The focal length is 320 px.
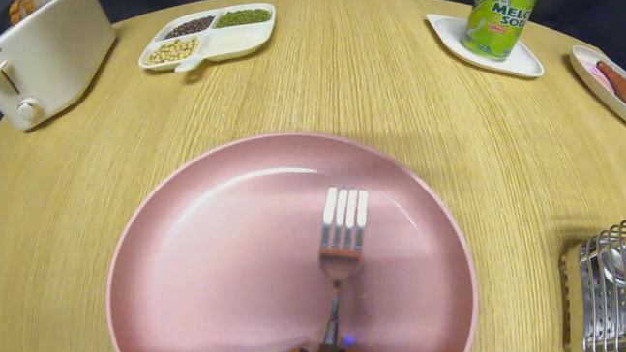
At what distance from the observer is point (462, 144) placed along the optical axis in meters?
0.226

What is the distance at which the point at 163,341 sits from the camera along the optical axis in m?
0.138

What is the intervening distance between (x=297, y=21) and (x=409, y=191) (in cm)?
29.2

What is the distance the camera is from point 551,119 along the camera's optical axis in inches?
9.64

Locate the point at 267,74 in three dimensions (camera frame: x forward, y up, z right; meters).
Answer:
(0.280, 0.109, -0.042)

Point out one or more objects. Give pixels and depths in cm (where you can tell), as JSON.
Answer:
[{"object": "wire cutlery holder", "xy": [618, 301]}, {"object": "green soda bottle", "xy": [500, 8]}, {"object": "pink plate", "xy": [202, 252], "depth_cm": 17.3}, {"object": "fork", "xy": [342, 229], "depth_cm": 17.9}, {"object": "white toaster", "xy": [42, 56]}]

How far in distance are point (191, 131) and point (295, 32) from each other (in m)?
0.184

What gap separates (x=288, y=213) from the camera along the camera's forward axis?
0.613ft

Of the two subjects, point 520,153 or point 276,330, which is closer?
point 276,330

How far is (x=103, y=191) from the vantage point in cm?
21.8

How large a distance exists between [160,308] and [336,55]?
0.286m

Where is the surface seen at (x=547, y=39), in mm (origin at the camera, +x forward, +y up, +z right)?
(363, 283, 369)

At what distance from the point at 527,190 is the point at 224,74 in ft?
0.940

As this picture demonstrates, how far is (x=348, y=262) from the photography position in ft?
0.550

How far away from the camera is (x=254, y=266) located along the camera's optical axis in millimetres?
170

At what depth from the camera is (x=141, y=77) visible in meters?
0.299

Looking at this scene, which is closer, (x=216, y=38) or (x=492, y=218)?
(x=492, y=218)

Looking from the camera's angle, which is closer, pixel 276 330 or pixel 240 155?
pixel 276 330
